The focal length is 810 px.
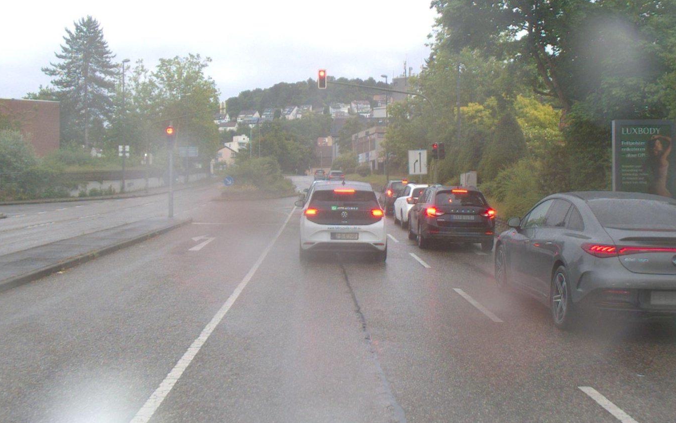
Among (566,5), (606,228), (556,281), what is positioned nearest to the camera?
(606,228)

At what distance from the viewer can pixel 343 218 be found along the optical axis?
15.5 meters

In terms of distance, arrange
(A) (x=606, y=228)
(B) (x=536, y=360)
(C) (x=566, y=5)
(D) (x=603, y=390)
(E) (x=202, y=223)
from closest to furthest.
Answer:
(D) (x=603, y=390)
(B) (x=536, y=360)
(A) (x=606, y=228)
(C) (x=566, y=5)
(E) (x=202, y=223)

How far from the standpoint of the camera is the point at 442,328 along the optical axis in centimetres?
872

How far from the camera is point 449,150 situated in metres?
46.8

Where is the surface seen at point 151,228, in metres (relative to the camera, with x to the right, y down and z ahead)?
(-5.38, 0.47, 23.30)

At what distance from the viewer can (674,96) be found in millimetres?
14906

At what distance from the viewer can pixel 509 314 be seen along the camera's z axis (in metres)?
9.88

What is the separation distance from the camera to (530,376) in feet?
21.9

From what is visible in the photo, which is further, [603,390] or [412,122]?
[412,122]

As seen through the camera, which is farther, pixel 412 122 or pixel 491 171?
pixel 412 122

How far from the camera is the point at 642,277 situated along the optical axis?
814 centimetres

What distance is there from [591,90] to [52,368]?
19.8 metres

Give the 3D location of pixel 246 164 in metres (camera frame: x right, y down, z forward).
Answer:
(-5.84, -2.89, 51.33)

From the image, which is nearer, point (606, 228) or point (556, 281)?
point (606, 228)

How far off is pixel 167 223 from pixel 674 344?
19.8 metres

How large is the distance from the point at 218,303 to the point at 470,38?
16.7 m

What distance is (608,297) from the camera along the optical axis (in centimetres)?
825

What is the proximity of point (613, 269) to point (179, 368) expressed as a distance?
4.43 metres

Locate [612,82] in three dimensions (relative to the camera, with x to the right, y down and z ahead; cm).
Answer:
(688, -308, 2007)

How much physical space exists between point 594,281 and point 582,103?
57.4ft

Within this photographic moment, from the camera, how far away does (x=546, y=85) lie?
28.5 meters

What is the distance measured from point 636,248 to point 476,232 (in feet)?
34.6
